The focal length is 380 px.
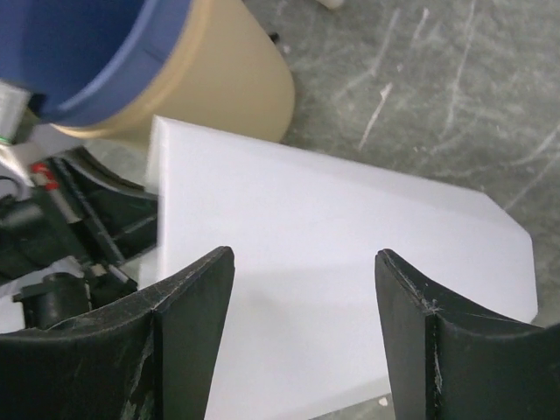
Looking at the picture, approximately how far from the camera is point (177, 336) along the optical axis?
0.307 ft

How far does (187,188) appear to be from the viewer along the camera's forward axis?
19.7cm

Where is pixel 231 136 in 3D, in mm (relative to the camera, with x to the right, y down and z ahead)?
(-27, -42, 220)

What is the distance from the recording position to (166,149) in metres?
0.200

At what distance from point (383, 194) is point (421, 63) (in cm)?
32.0

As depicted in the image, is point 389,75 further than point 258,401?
Yes

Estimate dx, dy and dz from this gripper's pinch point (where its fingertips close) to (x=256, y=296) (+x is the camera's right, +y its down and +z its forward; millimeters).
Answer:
(-21, 25, 45)

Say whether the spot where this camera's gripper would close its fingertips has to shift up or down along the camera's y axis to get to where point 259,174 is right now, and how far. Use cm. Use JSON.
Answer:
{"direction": "up", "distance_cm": 3.8}

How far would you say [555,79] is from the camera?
40.3 centimetres

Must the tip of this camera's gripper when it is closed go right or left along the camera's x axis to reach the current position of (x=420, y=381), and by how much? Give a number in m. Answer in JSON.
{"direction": "right", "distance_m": 0.021}

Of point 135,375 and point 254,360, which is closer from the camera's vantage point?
point 135,375

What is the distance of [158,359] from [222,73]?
35.1cm

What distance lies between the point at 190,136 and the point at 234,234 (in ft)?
0.189

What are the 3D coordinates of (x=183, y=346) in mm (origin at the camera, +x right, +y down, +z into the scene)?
(-24, 34, 97)

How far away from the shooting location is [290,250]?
0.679ft

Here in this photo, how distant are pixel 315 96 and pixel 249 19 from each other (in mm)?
155

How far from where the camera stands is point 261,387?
186 mm

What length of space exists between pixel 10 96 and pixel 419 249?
0.297m

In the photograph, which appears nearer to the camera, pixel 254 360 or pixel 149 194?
pixel 254 360

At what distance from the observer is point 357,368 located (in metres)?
0.206

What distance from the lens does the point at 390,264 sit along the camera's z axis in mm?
117

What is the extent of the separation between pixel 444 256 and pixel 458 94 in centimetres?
29.0

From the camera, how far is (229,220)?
20.0 cm

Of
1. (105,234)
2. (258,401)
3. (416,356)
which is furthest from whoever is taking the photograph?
(105,234)

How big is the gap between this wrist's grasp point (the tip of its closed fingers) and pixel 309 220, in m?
0.068

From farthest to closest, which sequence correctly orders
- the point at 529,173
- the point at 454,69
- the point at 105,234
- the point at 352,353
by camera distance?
the point at 454,69, the point at 529,173, the point at 105,234, the point at 352,353

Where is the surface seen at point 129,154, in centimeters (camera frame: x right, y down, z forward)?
(-26.2, -9.7, 69.2)
